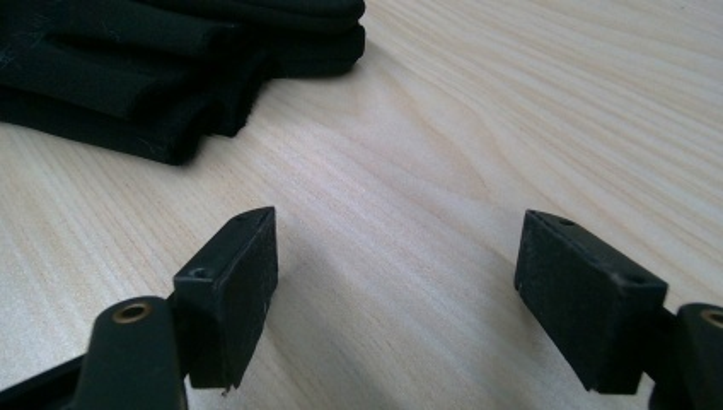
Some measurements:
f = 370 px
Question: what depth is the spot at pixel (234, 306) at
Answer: It's 2.6 in away.

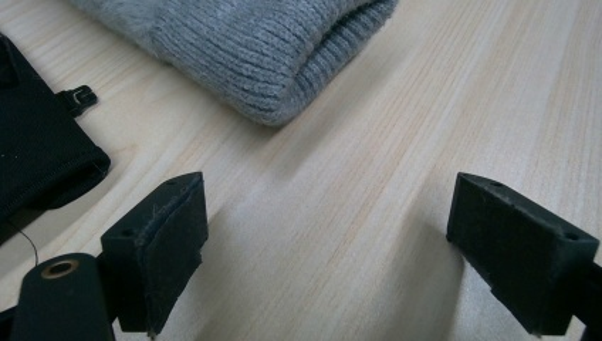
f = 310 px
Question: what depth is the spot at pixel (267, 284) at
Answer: It's 3.8 in away.

